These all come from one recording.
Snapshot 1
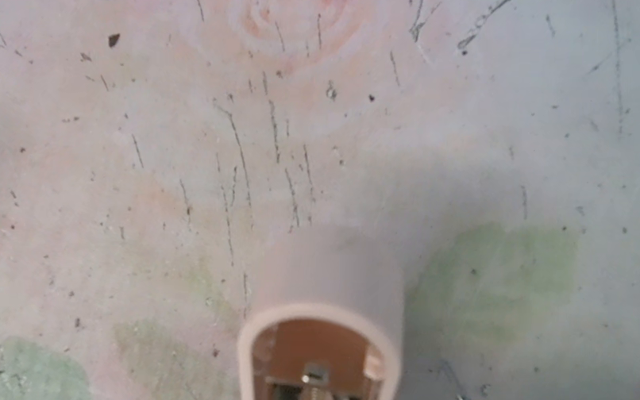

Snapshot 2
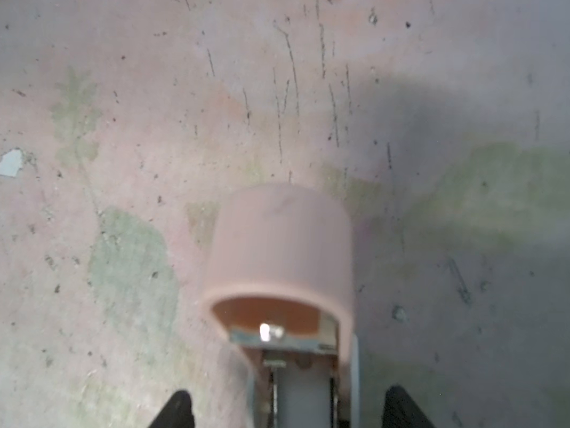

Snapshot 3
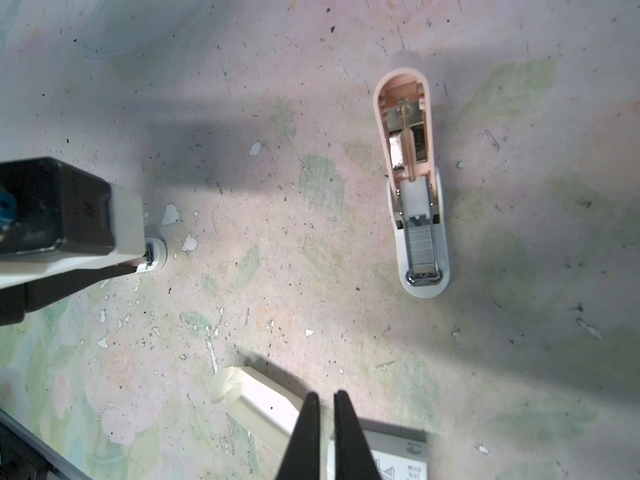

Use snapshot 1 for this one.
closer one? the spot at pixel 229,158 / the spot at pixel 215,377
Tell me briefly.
The spot at pixel 215,377, I think.
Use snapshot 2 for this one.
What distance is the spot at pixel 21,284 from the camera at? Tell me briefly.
Estimated at 12.9 cm.
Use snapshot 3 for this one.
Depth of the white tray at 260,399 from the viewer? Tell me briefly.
Approximately 18.4 cm.
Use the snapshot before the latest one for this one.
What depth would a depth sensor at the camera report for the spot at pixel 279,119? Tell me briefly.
Estimated at 11.8 cm.
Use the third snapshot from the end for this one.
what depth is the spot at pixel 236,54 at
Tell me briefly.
16.3 cm from the camera.
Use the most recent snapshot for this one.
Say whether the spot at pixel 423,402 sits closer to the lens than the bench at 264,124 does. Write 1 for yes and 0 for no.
1
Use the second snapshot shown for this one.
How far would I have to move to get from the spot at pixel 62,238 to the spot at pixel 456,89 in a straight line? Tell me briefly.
Around 14.0 cm, point to point.
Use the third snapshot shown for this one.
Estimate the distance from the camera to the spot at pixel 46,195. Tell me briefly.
Maybe 9.2 cm.
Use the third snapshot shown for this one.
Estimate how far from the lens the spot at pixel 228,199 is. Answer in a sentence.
The depth is 22.0 cm.
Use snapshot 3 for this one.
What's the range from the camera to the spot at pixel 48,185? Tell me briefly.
Approximately 9.3 cm.
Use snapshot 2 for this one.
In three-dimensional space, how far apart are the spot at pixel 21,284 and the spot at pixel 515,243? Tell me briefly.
16.4 cm
